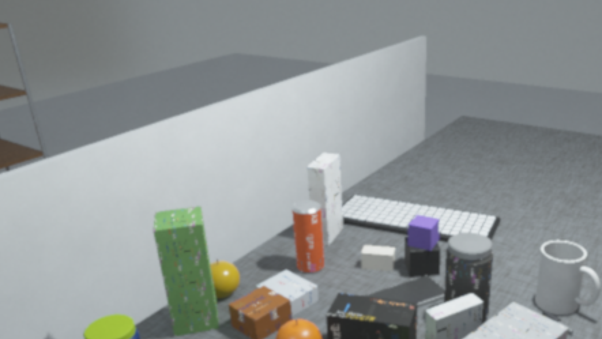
### What's the range from the camera to the box at column 327, row 194? Round it.
117 cm.

### the depth at the cube at column 424, row 232? Round it.
103 cm.

### how far away is the box at column 327, row 194 from the cube at column 424, row 232
Round it.
23 cm.

### Estimate how far the spot at column 466, row 223 lies from the spot at column 337, row 180 in the physical scene. Round it.
29 cm.

### For the spot at column 466, row 223 and the spot at column 540, row 289, which is farther from the camera?
The spot at column 466, row 223.

### What is the distance between the camera and the spot at column 390, row 263? Round it.
108 cm.

### how far away is the spot at column 574, row 200 from the camera in this shot
Round it.
131 cm.

